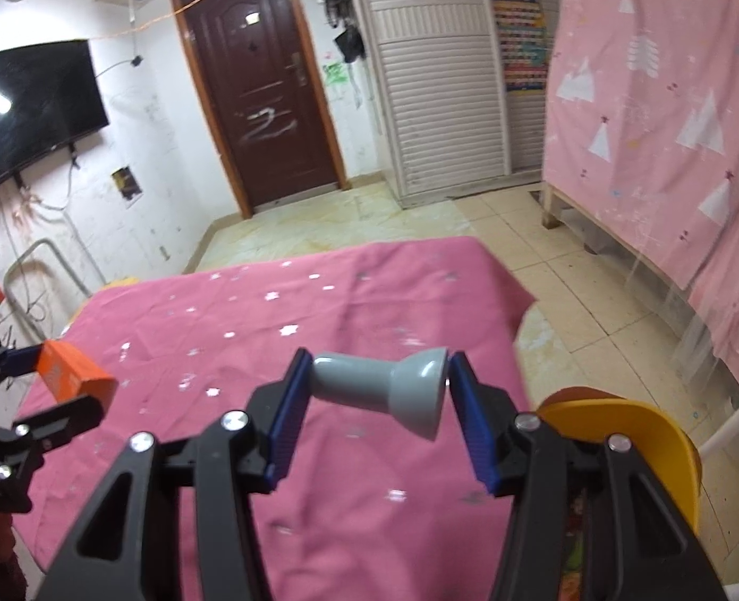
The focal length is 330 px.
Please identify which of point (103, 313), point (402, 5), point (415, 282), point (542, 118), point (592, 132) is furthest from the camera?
point (542, 118)

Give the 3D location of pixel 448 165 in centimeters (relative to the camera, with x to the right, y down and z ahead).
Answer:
(47.8, -81.9, 183.8)

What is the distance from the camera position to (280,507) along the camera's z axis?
146 mm

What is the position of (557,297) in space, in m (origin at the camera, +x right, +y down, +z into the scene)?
(0.759, -0.003, 1.174)

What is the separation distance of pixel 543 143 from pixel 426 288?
2198 millimetres

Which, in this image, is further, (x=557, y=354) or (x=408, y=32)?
(x=408, y=32)

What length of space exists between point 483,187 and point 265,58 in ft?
5.87

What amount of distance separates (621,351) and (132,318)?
132.3 centimetres

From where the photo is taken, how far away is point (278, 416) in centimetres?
8.3

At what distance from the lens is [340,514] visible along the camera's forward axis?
0.14 m

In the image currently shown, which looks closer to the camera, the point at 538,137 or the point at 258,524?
the point at 258,524

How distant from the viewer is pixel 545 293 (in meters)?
1.21

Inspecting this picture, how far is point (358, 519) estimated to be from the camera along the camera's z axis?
13.6 cm

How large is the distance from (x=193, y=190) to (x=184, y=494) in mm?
2617

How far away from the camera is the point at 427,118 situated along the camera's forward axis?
5.367ft

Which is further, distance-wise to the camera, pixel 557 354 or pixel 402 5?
pixel 402 5

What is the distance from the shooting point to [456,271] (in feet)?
0.85

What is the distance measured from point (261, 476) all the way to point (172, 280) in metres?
0.38

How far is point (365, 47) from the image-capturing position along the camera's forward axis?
1.35m

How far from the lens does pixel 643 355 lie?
33.60 inches

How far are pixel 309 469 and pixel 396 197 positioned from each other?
6.637 ft

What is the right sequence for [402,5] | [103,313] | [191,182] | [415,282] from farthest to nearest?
[191,182]
[402,5]
[103,313]
[415,282]

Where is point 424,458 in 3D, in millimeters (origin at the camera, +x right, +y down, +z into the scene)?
(28, 83, 156)
